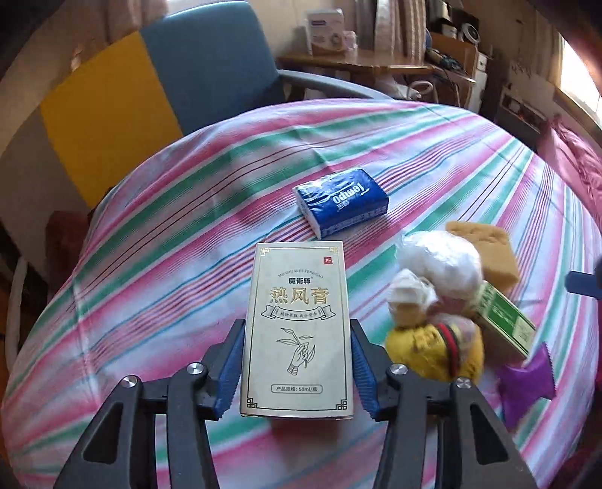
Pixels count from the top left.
Edge to edge, how wide is the cream box at pixel <297, 327>? Roughly is fine. 5 cm
Compute the depth of the cream box at pixel <297, 327> in camera coordinates. Roughly is fine. 11 cm
The tissue pack at pixel <342, 201> is how far from the camera? Roughly is fine. 19 cm
How much is the distance from the cream box at pixel <297, 327> to the tissue pack at pixel <342, 201>? Roughly is fine. 12 cm
